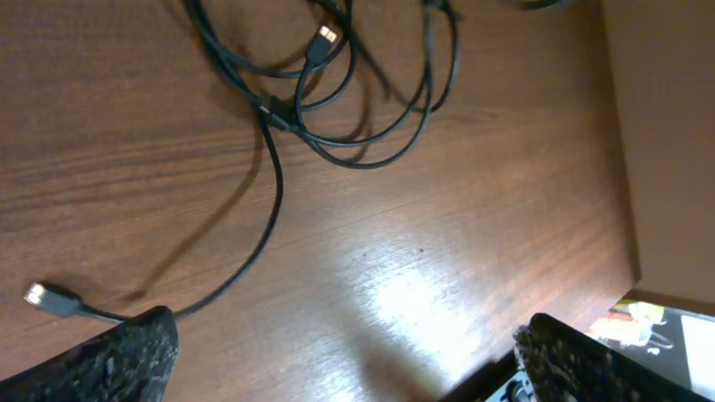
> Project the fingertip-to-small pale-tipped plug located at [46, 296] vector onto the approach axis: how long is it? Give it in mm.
112 millimeters
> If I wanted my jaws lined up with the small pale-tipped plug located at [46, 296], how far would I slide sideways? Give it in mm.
left by 203 millimeters
